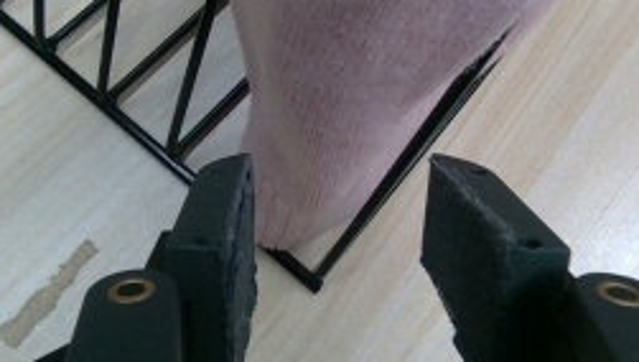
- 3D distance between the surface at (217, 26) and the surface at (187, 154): 5.3 centimeters
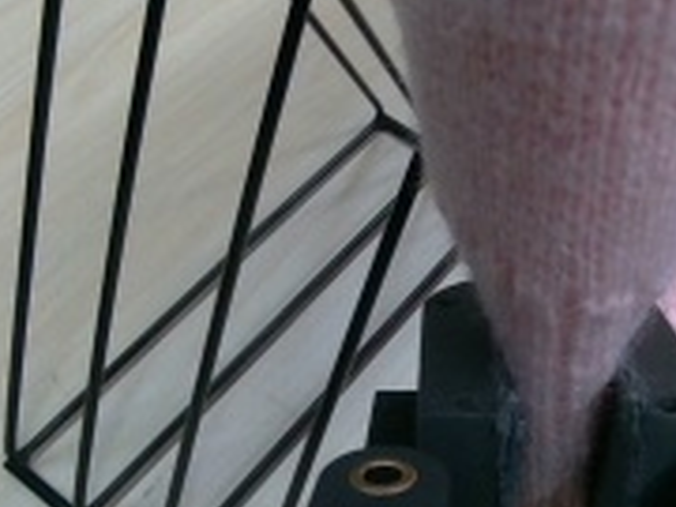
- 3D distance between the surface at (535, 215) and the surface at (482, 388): 2.2 centimeters
